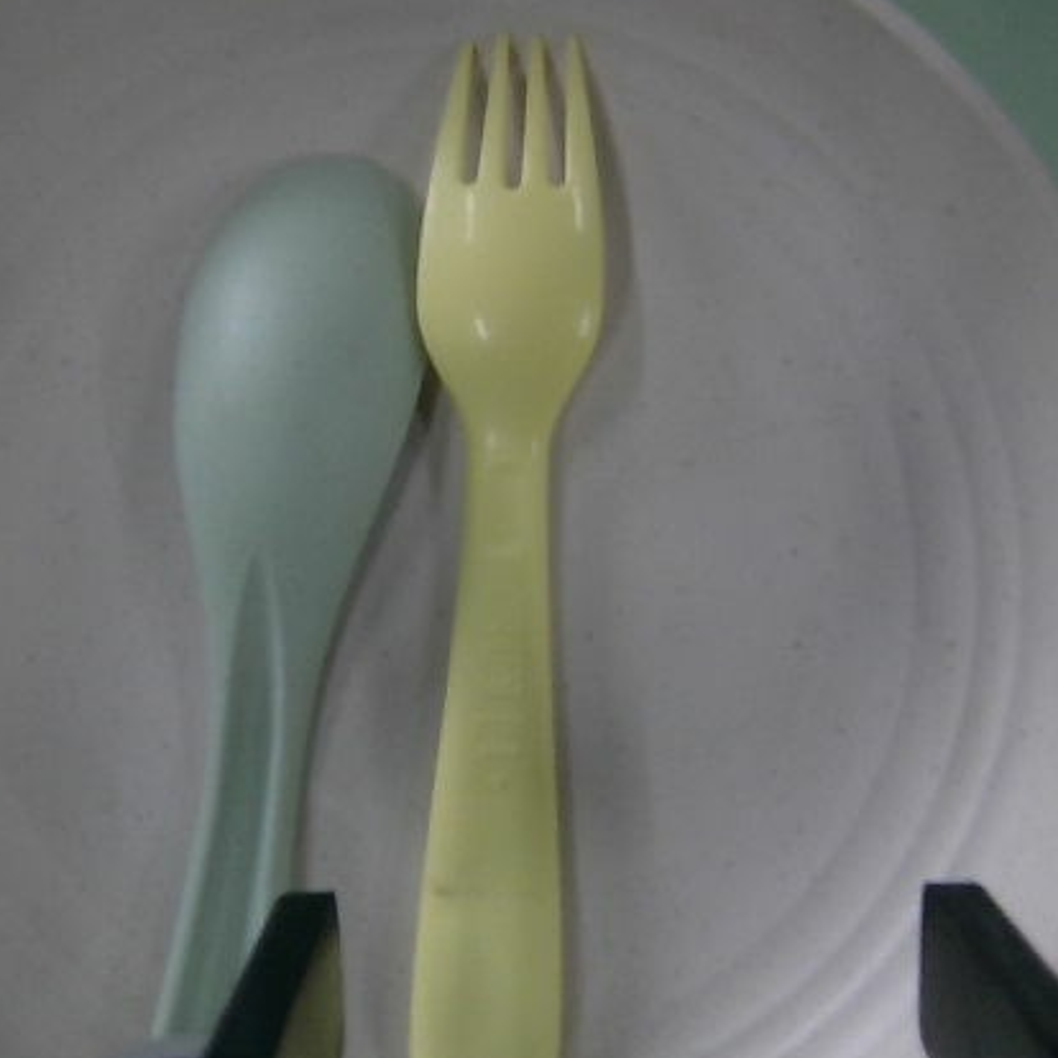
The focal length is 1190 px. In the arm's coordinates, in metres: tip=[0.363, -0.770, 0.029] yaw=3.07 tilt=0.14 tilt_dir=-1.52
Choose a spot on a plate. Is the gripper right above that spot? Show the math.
Plate: at (865, 573)
Spot straight below the gripper: (618, 888)
Error right in the image ~ 0.038 m
Error up in the image ~ 0.048 m
Image right, in the arm's axes = (cos(yaw), sin(yaw)) = (cos(3.07), sin(3.07)) = (-0.997, 0.072)
Image up, in the arm's axes = (-sin(yaw), cos(yaw)) = (-0.072, -0.997)
Move = error right * image right + error up * image up = 0.038 * (-0.997, 0.072) + 0.048 * (-0.072, -0.997) = (-0.041, -0.045) m
Target = tip + move = (0.363, -0.770) + (-0.041, -0.045) = (0.322, -0.815) m
Distance to move = sqrt((-0.041)**2 + (-0.045)**2) = 0.061 m
Lined up (within 0.02 m)? 0.061 >= 0.02, so no
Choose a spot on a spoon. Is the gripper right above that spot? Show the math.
Spoon: at (302, 361)
Spot straight below the gripper: (618, 888)
Error right in the image ~ -0.043 m
Error up in the image ~ 0.079 m
Image right, in the arm's axes = (cos(yaw), sin(yaw)) = (cos(3.07), sin(3.07)) = (-0.997, 0.072)
Image up, in the arm's axes = (-sin(yaw), cos(yaw)) = (-0.072, -0.997)
Move = error right * image right + error up * image up = -0.043 * (-0.997, 0.072) + 0.079 * (-0.072, -0.997) = (0.037, -0.082) m
Target = tip + move = (0.363, -0.770) + (0.037, -0.082) = (0.400, -0.852) m
Distance to move = sqrt(0.037**2 + (-0.082)**2) = 0.090 m
Lined up (within 0.02 m)? 0.090 >= 0.02, so no
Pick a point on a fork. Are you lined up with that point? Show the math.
Fork: at (512, 249)
Spot straight below the gripper: (618, 888)
Error right in the image ~ -0.014 m
Error up in the image ~ 0.094 m
Image right, in the arm's axes = (cos(yaw), sin(yaw)) = (cos(3.07), sin(3.07)) = (-0.997, 0.072)
Image up, in the arm's axes = (-sin(yaw), cos(yaw)) = (-0.072, -0.997)
Move = error right * image right + error up * image up = -0.014 * (-0.997, 0.072) + 0.094 * (-0.072, -0.997) = (0.007, -0.095) m
Target = tip + move = (0.363, -0.770) + (0.007, -0.095) = (0.370, -0.865) m
Distance to move = sqrt(0.007**2 + (-0.095)**2) = 0.095 m
Lined up (within 0.02 m)? 0.095 >= 0.02, so no
